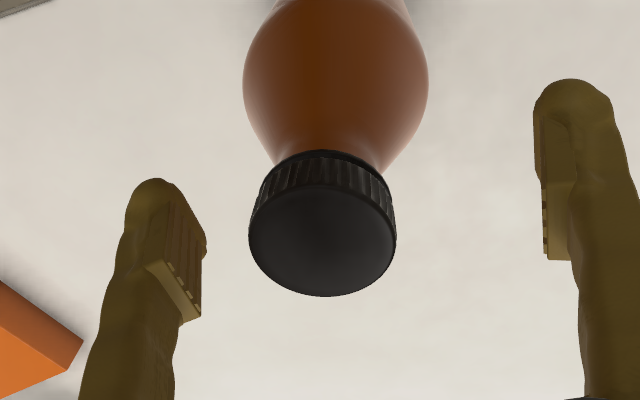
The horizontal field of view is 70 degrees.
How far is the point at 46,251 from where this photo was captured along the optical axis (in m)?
0.384

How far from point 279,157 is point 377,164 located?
0.026 meters

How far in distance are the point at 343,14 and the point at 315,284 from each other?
84 millimetres

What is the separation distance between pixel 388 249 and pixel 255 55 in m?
0.086

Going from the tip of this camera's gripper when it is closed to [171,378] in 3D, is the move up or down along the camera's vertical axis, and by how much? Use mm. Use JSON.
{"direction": "down", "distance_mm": 47}

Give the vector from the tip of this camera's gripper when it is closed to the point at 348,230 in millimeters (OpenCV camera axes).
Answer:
(-3, 14, -42)

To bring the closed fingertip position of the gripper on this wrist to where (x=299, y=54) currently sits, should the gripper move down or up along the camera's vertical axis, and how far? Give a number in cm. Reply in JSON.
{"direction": "up", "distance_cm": 3.4}

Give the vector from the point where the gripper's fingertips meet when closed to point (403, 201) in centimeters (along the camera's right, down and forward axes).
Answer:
(5.2, 0.9, 19.7)

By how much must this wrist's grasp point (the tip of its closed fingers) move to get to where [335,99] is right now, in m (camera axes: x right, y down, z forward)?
(-0.005, -0.018, -0.016)

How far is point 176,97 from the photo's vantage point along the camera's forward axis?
0.968 ft

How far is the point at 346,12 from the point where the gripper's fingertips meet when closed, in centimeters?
4.9

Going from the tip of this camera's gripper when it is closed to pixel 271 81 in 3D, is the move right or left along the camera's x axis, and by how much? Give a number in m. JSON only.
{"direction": "left", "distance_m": 0.023}

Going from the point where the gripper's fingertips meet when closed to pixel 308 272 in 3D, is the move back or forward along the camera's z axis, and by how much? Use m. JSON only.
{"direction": "back", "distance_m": 0.034}

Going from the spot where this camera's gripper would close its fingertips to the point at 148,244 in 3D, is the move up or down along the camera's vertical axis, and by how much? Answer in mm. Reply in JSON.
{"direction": "down", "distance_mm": 19}

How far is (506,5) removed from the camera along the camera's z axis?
251 mm

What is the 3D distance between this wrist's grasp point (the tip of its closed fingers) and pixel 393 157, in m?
0.015

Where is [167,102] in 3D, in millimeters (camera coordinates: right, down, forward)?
(-100, -64, 297)

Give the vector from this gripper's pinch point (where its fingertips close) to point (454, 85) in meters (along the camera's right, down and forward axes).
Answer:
(0.074, -0.062, 0.144)

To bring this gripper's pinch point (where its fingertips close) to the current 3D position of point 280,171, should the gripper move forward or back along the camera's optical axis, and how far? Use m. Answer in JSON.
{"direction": "back", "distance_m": 0.039}

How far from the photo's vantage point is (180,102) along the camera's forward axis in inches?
11.68
